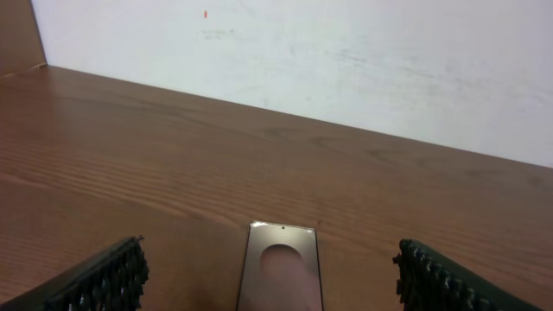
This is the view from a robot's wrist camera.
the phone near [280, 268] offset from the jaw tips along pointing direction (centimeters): 13.3
